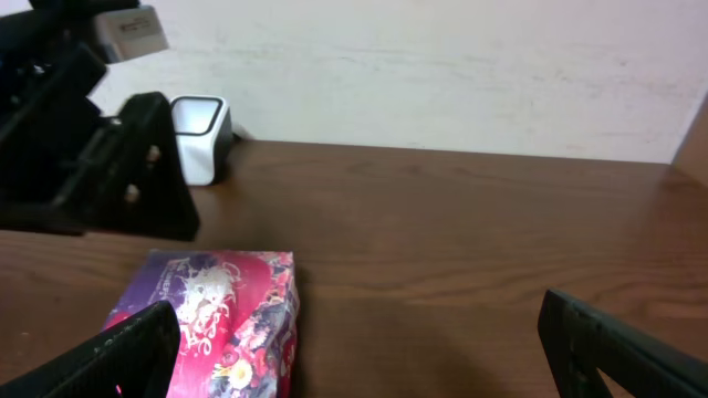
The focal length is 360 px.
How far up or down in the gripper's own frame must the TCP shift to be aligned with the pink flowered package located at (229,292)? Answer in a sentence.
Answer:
The up/down offset of the pink flowered package located at (229,292) from the tool axis, in the gripper frame, is 8.4 centimeters down.
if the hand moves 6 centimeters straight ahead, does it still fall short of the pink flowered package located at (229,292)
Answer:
yes
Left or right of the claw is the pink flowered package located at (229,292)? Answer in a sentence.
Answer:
The pink flowered package located at (229,292) is positioned to the gripper's left.
